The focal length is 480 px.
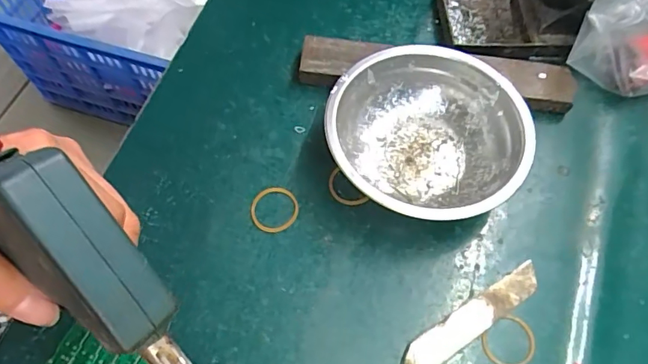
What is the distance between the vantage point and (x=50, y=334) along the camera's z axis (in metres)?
0.28

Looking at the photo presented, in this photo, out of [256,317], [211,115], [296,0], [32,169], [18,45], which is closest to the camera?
[32,169]

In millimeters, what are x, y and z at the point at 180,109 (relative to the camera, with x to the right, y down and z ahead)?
(-105, -53, 350)

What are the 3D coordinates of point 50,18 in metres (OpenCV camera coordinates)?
(-0.567, -0.340, 0.995)

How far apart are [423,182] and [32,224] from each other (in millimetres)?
233

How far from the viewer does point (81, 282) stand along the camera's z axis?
6.81 inches

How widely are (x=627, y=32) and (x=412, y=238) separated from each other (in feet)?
0.74

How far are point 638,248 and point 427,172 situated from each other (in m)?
0.14

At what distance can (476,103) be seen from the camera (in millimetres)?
335

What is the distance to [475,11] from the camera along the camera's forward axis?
394 millimetres

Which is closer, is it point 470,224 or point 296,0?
point 470,224

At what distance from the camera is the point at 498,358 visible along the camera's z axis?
0.912 feet

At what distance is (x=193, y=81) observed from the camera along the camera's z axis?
0.36 meters

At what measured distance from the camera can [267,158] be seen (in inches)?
13.12

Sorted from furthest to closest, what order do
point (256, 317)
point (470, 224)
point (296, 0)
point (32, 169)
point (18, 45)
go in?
point (18, 45), point (296, 0), point (470, 224), point (256, 317), point (32, 169)

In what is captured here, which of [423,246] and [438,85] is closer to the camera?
[423,246]

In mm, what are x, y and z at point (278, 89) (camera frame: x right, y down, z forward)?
(-34, -69, 360)

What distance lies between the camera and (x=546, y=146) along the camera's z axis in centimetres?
34.4

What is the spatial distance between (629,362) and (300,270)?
20.0 centimetres

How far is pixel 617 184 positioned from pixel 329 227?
0.662 feet

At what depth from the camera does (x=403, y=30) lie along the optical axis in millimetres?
390

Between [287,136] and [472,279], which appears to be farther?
[287,136]

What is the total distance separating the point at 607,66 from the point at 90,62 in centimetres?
90.1
